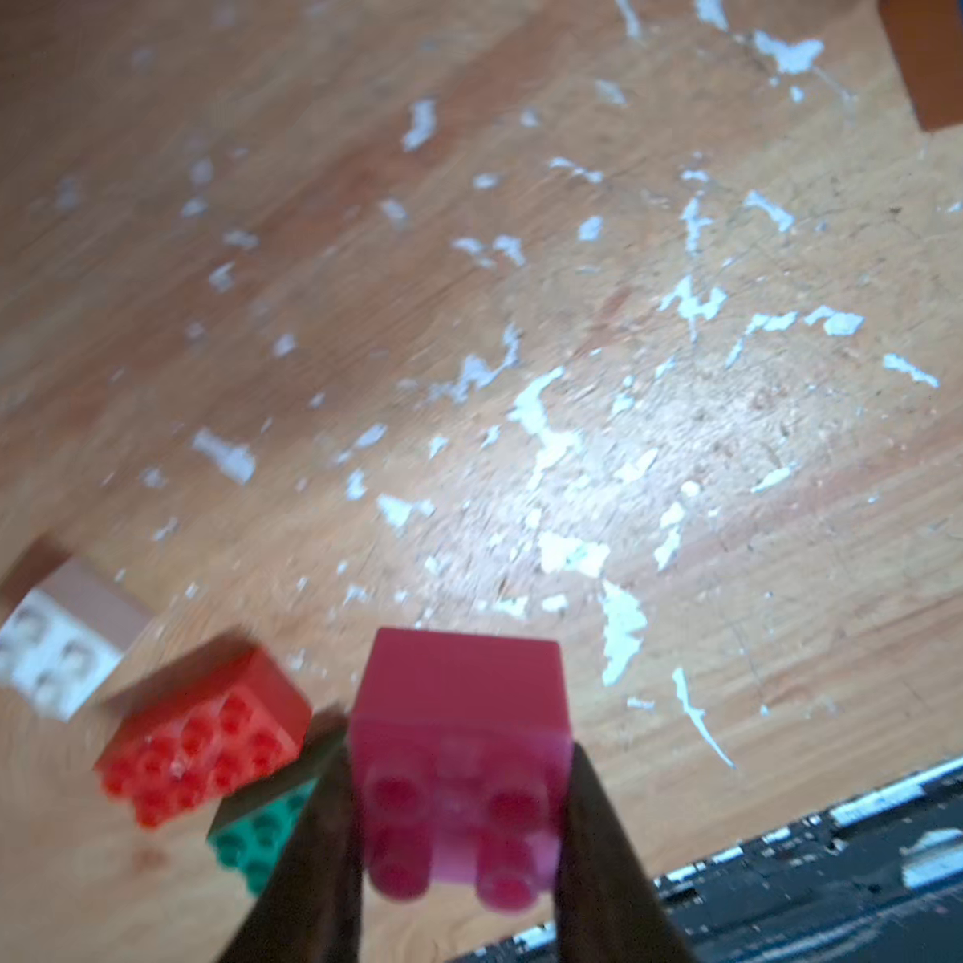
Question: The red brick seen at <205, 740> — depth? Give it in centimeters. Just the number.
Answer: 17.3

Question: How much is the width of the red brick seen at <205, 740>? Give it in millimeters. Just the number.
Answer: 36

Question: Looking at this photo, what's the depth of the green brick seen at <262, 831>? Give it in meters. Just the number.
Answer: 0.188

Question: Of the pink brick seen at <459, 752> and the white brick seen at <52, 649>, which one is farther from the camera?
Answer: white brick

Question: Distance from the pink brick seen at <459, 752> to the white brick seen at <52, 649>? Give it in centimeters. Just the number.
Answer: 14.6

